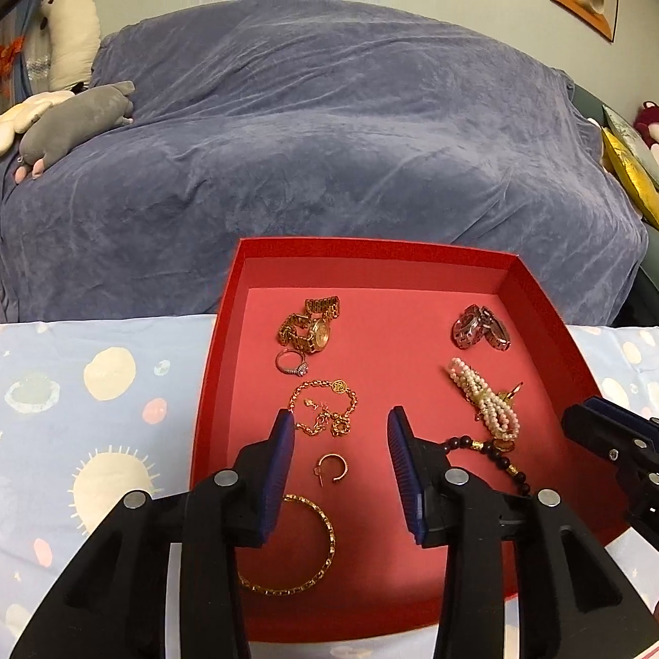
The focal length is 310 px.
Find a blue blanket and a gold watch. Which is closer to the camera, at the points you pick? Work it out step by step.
Blue blanket: pixel (283, 117), depth ~ 63.8 cm
Gold watch: pixel (316, 317), depth ~ 22.9 cm
Compare the depths: 22.9 < 63.8
Answer: gold watch
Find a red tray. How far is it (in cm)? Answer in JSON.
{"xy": [404, 294], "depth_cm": 26.4}
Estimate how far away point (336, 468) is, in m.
0.168
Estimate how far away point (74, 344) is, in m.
0.193
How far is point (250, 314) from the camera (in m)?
0.233
